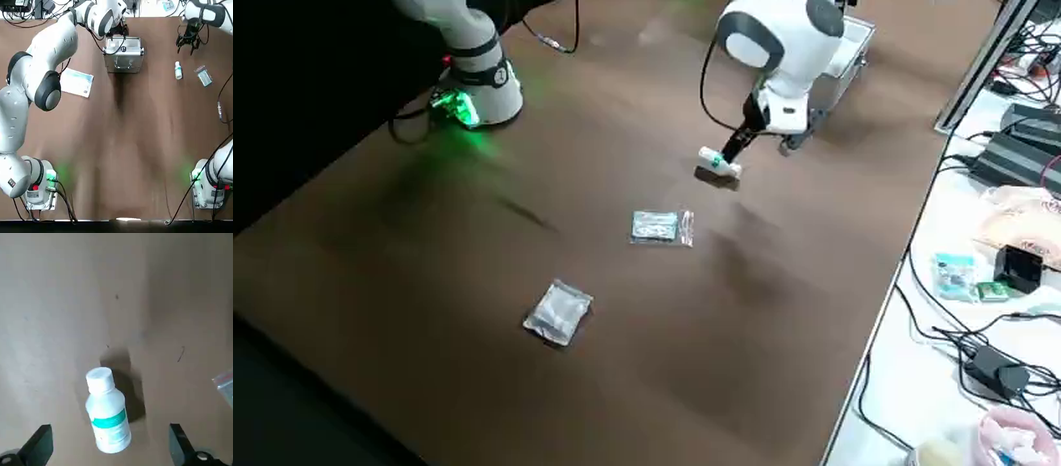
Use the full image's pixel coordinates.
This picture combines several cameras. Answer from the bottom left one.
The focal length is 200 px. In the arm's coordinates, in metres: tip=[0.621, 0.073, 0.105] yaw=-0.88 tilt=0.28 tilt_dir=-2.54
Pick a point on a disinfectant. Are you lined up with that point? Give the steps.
Disinfectant: pixel (105, 411)
Spot straight below the gripper: (118, 368)
Offset right in the image ≈ -0.013 m
Offset up in the image ≈ -0.032 m
Image right, in the arm's axes = (cos(yaw), sin(yaw)) = (cos(-0.88), sin(-0.88)) = (0.637, -0.771)
Image up, in the arm's axes = (-sin(yaw), cos(yaw)) = (0.771, 0.637)
Move = offset right × image right + offset up × image up = -0.013 × (0.637, -0.771) + (-0.032) × (0.771, 0.637) = (-0.033, -0.010) m
Goal = tip + move = (0.621, 0.073) + (-0.033, -0.010) = (0.588, 0.063) m
Length of the move = √((-0.033)² + (-0.010)²) = 0.034 m
Lined up (within 0.02 m)? 0.034 ≥ 0.02, so no
